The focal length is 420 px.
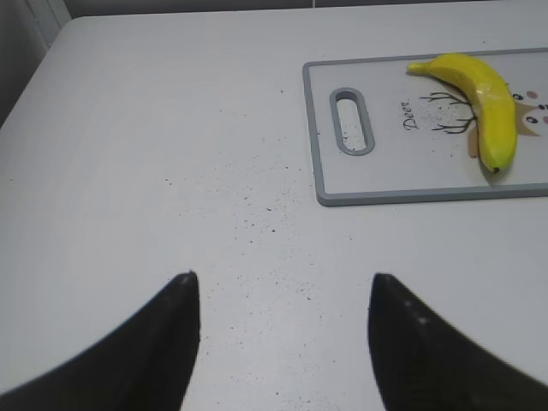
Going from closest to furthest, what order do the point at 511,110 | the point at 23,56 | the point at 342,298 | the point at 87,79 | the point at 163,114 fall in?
the point at 342,298, the point at 511,110, the point at 163,114, the point at 87,79, the point at 23,56

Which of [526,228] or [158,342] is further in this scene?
[526,228]

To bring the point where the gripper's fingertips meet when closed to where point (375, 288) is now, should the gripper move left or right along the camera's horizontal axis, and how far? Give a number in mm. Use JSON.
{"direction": "right", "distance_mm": 24}

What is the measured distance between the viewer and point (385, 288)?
0.348ft

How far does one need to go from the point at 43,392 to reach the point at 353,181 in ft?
1.223

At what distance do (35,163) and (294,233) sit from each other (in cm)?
29.4

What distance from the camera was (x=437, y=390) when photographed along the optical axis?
0.249 ft

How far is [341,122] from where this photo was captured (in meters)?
0.475

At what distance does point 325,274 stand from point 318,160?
129 mm

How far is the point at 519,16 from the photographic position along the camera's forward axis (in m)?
0.594

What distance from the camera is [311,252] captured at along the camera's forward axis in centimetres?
37.6

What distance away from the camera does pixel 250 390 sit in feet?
1.008

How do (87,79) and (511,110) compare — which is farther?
(87,79)

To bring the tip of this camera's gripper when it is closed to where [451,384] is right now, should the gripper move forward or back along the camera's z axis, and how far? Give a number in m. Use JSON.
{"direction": "back", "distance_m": 0.050}

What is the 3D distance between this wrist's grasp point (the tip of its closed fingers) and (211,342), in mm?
232

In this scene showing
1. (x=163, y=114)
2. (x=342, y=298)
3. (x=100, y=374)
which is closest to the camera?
(x=100, y=374)

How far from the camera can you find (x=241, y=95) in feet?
1.689

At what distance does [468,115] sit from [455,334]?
432 millimetres

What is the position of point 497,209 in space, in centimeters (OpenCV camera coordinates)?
(20.7, 1.5, 39.6)

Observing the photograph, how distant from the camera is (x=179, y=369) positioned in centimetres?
10.1

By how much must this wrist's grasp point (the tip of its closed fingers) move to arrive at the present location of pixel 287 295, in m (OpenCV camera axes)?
(0.007, 0.054, 0.231)

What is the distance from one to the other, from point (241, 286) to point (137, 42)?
0.411m

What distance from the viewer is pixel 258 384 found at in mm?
309

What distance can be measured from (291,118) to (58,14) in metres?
0.427

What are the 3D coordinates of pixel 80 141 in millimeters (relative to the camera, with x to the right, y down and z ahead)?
(-221, -57, 476)

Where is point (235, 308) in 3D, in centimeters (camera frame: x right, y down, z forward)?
(-3.3, 9.5, 34.6)
